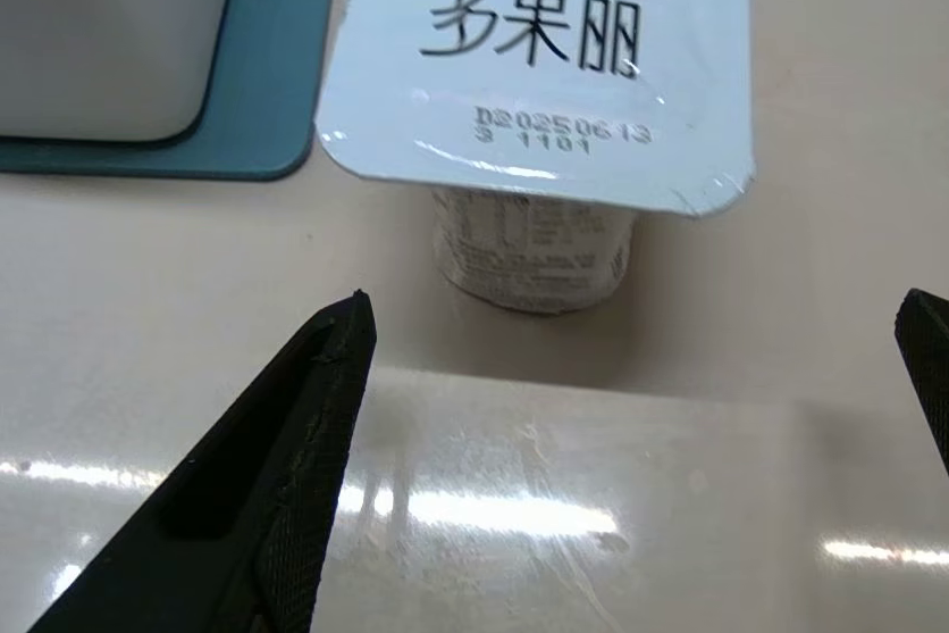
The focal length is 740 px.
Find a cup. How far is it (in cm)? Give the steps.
Position in the image: (537, 89)
Endpoints: (317, 127), (752, 127)
Size in the image = 752 - 317 = 435 px
Actual size ≈ 6.8 cm
Depth = focal length · actual size / size in the image = 740 · 6.8 / 435 = 11.6 cm
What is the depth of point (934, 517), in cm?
15.7
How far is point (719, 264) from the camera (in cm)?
17.5
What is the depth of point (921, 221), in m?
0.185
